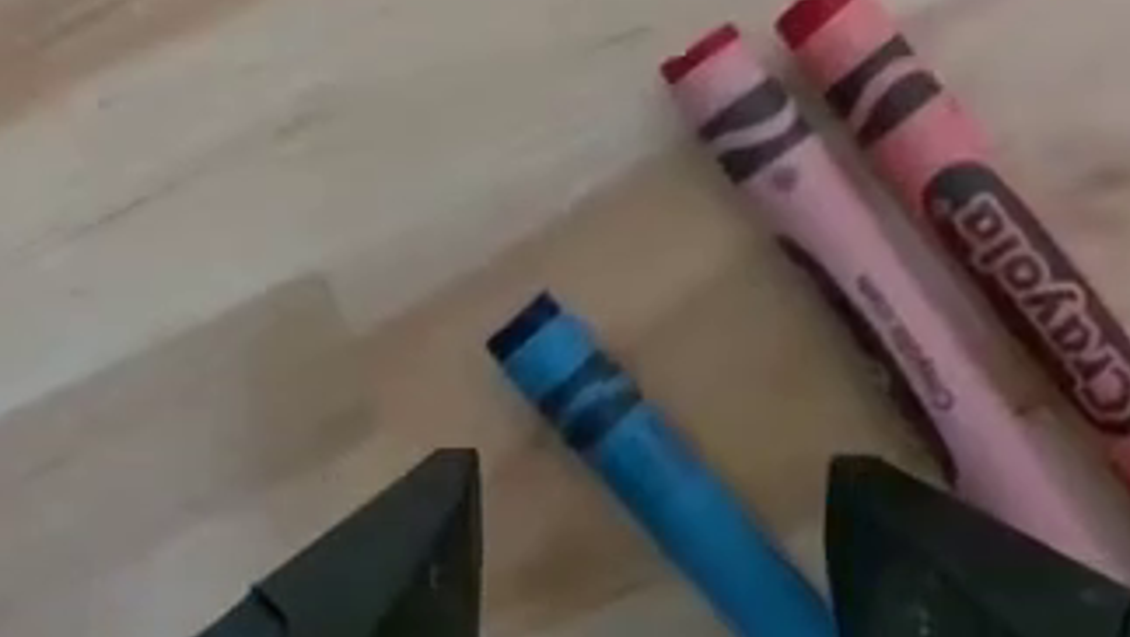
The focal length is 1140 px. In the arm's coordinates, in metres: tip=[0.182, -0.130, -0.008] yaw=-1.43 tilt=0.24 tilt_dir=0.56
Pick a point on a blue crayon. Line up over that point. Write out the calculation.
Blue crayon: pixel (565, 376)
Where the gripper would land: (660, 502)
Offset right in the picture ≈ -0.009 m
Offset up in the picture ≈ 0.012 m
Picture right, in the arm's axes = (cos(yaw), sin(yaw)) = (cos(-1.43), sin(-1.43)) = (0.140, -0.990)
Picture up, in the arm's axes = (-sin(yaw), cos(yaw)) = (0.990, 0.140)
Move = offset right × picture right + offset up × picture up = -0.009 × (0.140, -0.990) + 0.012 × (0.990, 0.140) = (0.011, 0.011) m
Goal = tip + move = (0.182, -0.130) + (0.011, 0.011) = (0.193, -0.119) m
Length of the move = √(0.011² + 0.011²) = 0.016 m
Lined up before moving (within 0.02 m)? 0.016 < 0.02, so yes
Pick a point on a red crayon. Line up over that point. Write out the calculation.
Red crayon: pixel (921, 141)
Where the gripper would land: (660, 502)
Offset right in the picture ≈ 0.024 m
Offset up in the picture ≈ 0.034 m
Picture right, in the arm's axes = (cos(yaw), sin(yaw)) = (cos(-1.43), sin(-1.43)) = (0.140, -0.990)
Picture up, in the arm's axes = (-sin(yaw), cos(yaw)) = (0.990, 0.140)
Move = offset right × picture right + offset up × picture up = 0.024 × (0.140, -0.990) + 0.034 × (0.990, 0.140) = (0.037, -0.019) m
Goal = tip + move = (0.182, -0.130) + (0.037, -0.019) = (0.219, -0.149) m
Length of the move = √(0.037² + (-0.019)²) = 0.042 m
Lined up before moving (within 0.02 m)? 0.042 ≥ 0.02, so no
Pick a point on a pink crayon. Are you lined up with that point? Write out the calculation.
Pink crayon: pixel (743, 113)
Where the gripper would land: (660, 502)
Offset right in the picture ≈ 0.007 m
Offset up in the picture ≈ 0.037 m
Picture right, in the arm's axes = (cos(yaw), sin(yaw)) = (cos(-1.43), sin(-1.43)) = (0.140, -0.990)
Picture up, in the arm's axes = (-sin(yaw), cos(yaw)) = (0.990, 0.140)
Move = offset right × picture right + offset up × picture up = 0.007 × (0.140, -0.990) + 0.037 × (0.990, 0.140) = (0.038, -0.002) m
Goal = tip + move = (0.182, -0.130) + (0.038, -0.002) = (0.220, -0.132) m
Length of the move = √(0.038² + (-0.002)²) = 0.038 m
Lined up (within 0.02 m)? 0.038 ≥ 0.02, so no
